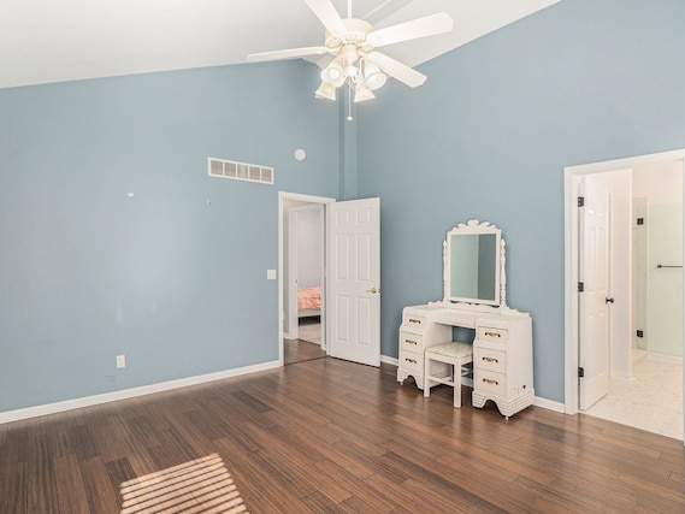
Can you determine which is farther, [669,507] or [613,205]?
[613,205]

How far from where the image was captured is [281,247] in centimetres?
477

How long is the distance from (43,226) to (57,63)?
1.32 m

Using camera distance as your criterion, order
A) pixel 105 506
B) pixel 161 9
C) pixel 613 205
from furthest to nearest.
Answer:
pixel 613 205, pixel 161 9, pixel 105 506

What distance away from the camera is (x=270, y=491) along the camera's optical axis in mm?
2219

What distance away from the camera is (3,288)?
3021 mm

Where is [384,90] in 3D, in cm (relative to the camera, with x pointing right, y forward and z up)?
(53, 498, 211)

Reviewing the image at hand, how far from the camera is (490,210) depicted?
3954 millimetres

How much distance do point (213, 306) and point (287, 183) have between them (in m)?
1.73

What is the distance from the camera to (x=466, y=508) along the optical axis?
210 cm

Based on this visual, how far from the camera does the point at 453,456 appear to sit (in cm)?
264

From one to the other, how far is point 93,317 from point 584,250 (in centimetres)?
438

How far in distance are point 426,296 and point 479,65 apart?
248 cm

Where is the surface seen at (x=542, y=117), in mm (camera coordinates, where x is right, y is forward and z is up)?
(1779, 3559, 1249)

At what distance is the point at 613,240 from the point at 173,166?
467 cm

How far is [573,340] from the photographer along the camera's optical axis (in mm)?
3415

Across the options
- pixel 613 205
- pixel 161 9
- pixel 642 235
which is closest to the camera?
pixel 161 9

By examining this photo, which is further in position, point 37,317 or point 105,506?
point 37,317

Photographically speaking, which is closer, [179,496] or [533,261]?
[179,496]

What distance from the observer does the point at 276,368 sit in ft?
15.2

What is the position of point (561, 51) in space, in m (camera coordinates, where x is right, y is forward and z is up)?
(1.86, 3.41, 1.76)

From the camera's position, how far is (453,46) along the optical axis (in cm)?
416

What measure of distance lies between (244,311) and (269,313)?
0.31 m
